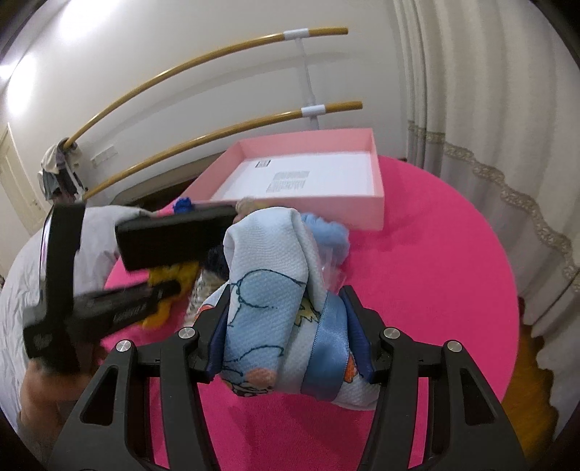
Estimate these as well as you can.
The distance separating the pink open box near column 308, row 181 and the point at column 164, row 91 is roughly 54.4 inches.
The distance separating the satin ribbon near column 327, row 350 and the point at column 412, row 130 is roughly 62.1 inches.
The distance separating the point at column 95, row 215 and the point at column 378, row 346 is roughly 29.8 inches.
The distance separating the point at column 122, row 159 and the point at column 396, row 177 is roughly 70.2 inches.
